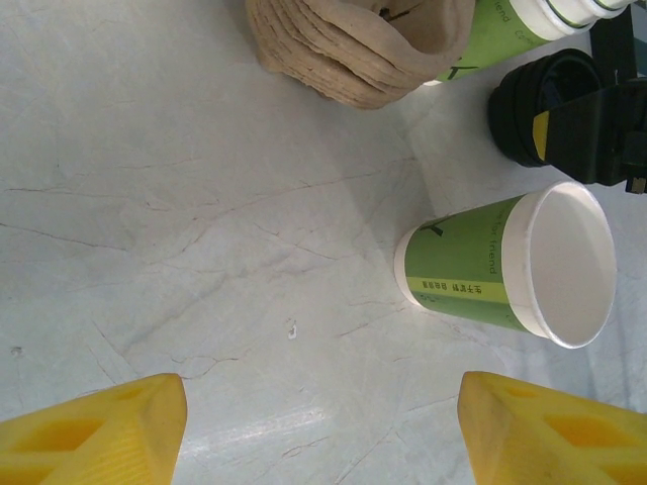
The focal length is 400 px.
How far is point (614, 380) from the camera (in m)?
0.438
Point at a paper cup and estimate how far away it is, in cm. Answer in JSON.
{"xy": [524, 263], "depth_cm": 18.8}
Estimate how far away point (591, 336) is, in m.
0.212
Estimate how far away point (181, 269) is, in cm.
21.2
